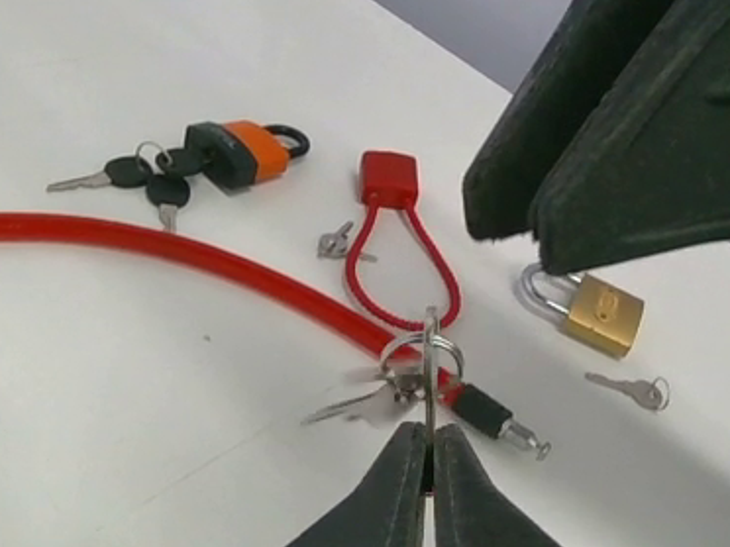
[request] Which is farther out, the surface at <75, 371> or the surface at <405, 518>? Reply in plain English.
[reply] That's the surface at <75, 371>.
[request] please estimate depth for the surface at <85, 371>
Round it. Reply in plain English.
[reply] 13 inches from the camera.
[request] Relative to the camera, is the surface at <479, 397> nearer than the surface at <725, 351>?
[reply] Yes.
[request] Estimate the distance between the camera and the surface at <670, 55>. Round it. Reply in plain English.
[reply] Close to 4 inches.
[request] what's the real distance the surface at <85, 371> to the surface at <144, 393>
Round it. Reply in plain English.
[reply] My estimate is 1 inch.
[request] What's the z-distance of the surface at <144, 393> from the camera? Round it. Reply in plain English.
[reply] Its depth is about 13 inches.
